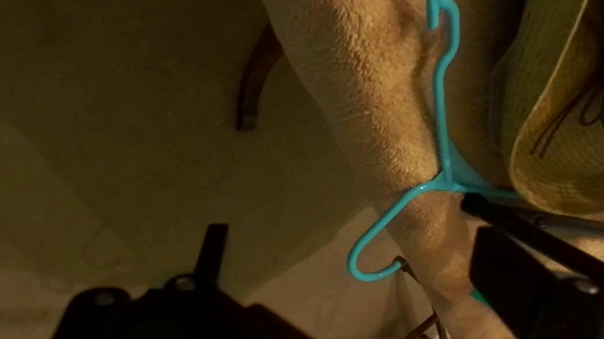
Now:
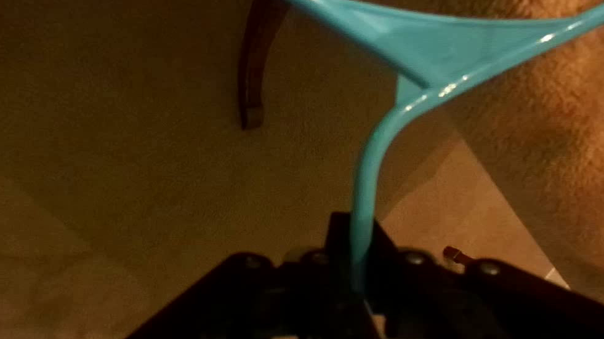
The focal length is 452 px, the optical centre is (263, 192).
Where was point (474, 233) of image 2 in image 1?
hidden
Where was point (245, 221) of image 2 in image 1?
[226, 208]
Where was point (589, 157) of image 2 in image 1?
[429, 234]
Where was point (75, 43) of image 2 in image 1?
[107, 39]
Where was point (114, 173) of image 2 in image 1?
[121, 152]
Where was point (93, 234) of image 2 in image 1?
[95, 200]
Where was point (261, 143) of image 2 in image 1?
[251, 144]
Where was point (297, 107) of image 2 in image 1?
[286, 118]
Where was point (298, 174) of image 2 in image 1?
[278, 175]
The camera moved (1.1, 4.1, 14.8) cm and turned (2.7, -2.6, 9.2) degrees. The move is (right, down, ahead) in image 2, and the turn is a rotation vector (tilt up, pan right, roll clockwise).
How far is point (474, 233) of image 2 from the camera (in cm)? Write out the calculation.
Same point in image 1: hidden, so can't triangulate
Estimated depth ≈ 134.0 cm
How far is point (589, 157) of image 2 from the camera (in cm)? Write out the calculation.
Same point in image 1: (429, 234)
Lens distortion: small
With the camera's turn undone = (429, 234) rotated by (-2.7, 2.6, -9.2) degrees = (460, 227)
Disparity in x = 460 - 589 = -129 px
Pixels from centre = 460 - 263 = 197 px
Depth = (focal length × move right - pixels from centre × move ahead) / disparity = (452 × 1.1 - 197 × 14.8) / (-129) = (497.2 - 2915.6) / (-129) = -2418.4 / (-129) = 18.7 cm
